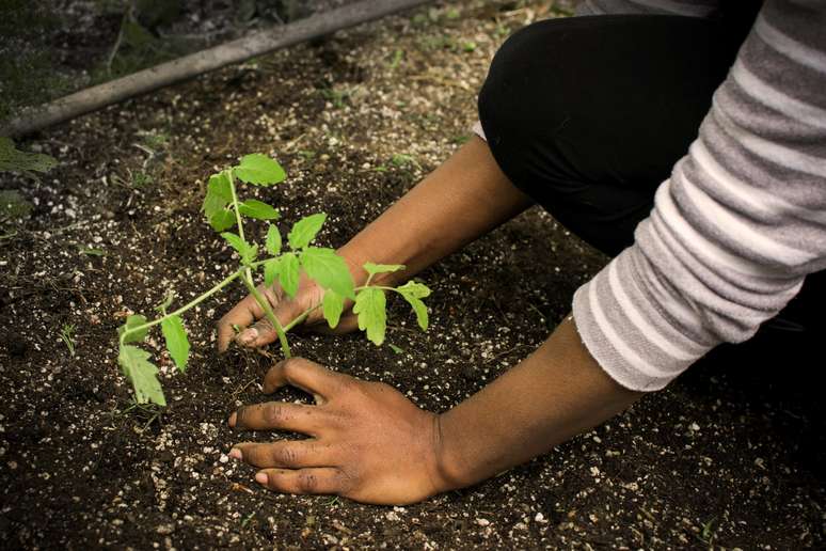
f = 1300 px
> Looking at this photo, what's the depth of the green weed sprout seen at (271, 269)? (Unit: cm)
around 104.4 cm
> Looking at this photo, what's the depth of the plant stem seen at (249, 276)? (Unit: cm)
around 113.6 cm
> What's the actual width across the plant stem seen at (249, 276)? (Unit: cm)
around 0.8 cm
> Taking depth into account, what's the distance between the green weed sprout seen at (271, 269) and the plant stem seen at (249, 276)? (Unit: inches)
around 3.8 in
